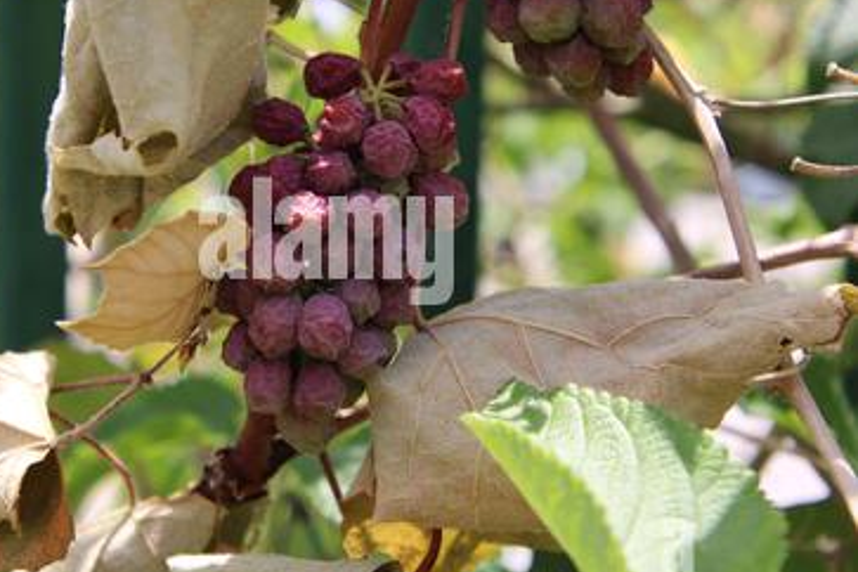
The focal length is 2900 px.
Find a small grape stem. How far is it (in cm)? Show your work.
Position in the image: (107, 457)
Opposite edges: (50, 410), (135, 504)
Apparent size = √((135 − 50)² + (504 − 410)²) = 127 px
Physical size ≈ 3.6 cm
Distance = focal length × physical size ÷ apparent size = 2900 × 3.6 ÷ 127 = 82.2 cm
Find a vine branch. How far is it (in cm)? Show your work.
Position in the image: (641, 187)
Opposite edges: (594, 105), (691, 270)
Apparent size = √((691 − 594)² + (270 − 105)²) = 191 px
Physical size ≈ 6.8 cm
Distance = focal length × physical size ÷ apparent size = 2900 × 6.8 ÷ 191 = 103.2 cm
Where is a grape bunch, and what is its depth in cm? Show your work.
Position in the image: (315, 180)
Opposite edges: (277, 412), (395, 57)
Apparent size = √((395 − 277)² + (412 − 57)²) = 374 px
Physical size ≈ 9.4 cm
Distance = focal length × physical size ÷ apparent size = 2900 × 9.4 ÷ 374 = 72.9 cm
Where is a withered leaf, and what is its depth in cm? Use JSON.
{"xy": [121, 556], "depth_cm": 83.2}
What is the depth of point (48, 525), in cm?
77.8
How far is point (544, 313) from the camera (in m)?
0.749
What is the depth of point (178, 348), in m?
0.771
